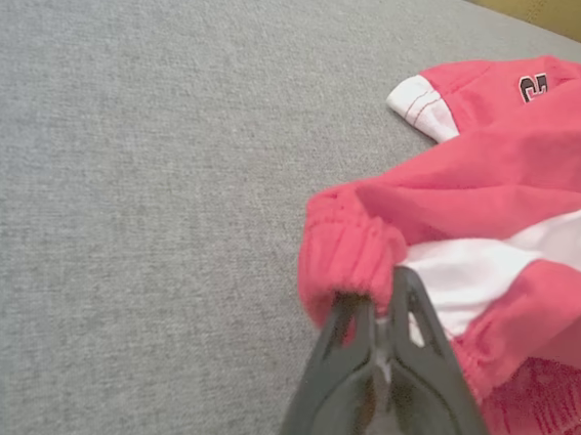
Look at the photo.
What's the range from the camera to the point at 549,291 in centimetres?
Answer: 10.1
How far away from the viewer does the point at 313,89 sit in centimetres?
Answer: 23.4
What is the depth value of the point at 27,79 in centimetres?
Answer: 18.3
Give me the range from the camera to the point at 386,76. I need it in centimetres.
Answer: 26.3
